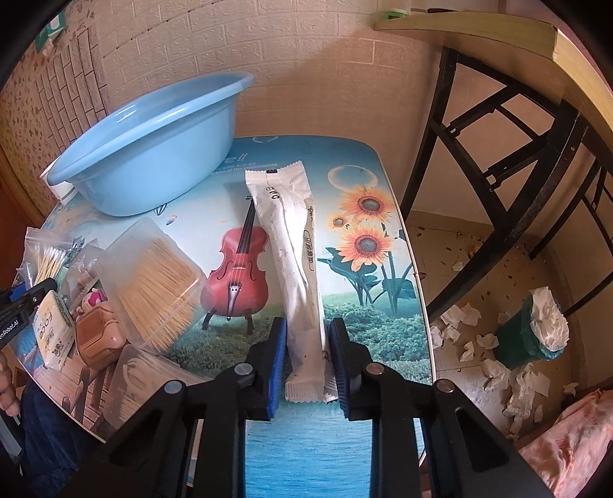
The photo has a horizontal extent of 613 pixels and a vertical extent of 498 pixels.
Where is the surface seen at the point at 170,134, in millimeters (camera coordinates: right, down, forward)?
(-103, -97, 135)

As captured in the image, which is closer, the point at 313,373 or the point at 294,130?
the point at 313,373

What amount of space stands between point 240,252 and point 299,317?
0.07m

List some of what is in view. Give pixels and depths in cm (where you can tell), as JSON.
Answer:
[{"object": "long white sachet", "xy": [295, 264], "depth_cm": 13.2}, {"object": "green bin", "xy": [525, 337]}, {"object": "tan toy", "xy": [98, 337]}]

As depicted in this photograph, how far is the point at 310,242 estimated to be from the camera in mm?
143

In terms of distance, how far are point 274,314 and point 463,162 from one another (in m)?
0.44

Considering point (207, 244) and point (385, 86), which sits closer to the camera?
point (207, 244)

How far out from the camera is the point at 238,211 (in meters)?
0.19

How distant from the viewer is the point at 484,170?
1.994ft

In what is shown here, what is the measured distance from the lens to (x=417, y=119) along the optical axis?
1.787 ft

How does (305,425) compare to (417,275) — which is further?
(417,275)

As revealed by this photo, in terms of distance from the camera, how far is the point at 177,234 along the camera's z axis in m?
0.18

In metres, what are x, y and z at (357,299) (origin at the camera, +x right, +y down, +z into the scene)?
(0.031, 0.023, 0.142)

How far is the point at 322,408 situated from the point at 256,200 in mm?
149

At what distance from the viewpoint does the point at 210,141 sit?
7.05 inches

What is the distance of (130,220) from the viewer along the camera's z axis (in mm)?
191

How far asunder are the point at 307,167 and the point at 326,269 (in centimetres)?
12.6

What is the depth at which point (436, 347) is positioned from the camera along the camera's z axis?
632 millimetres
